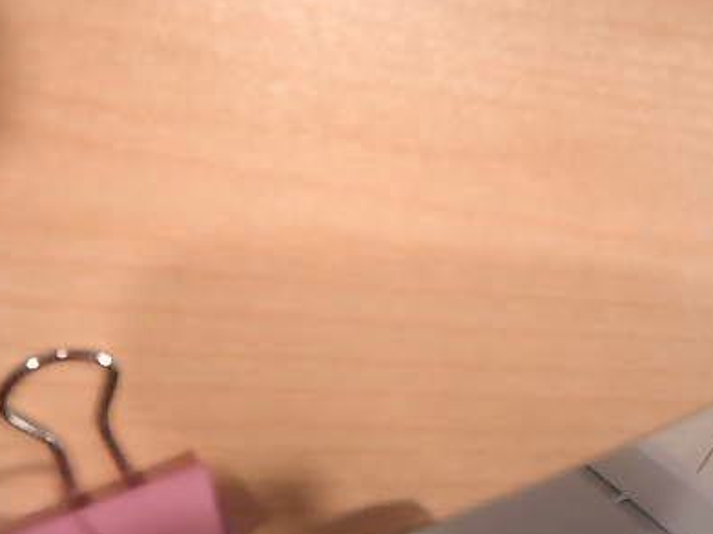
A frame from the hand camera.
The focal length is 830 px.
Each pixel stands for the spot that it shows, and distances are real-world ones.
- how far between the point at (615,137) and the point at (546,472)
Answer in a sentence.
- They're about 2.0 in apart.
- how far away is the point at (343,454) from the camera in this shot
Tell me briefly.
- 4.4 in or so.
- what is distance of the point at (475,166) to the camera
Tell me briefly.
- About 4.0 in.
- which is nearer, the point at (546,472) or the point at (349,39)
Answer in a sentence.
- The point at (349,39) is closest.
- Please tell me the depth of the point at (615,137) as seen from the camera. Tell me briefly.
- Close to 4.1 in.
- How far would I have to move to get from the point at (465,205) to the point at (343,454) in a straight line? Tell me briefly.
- roughly 1.5 in
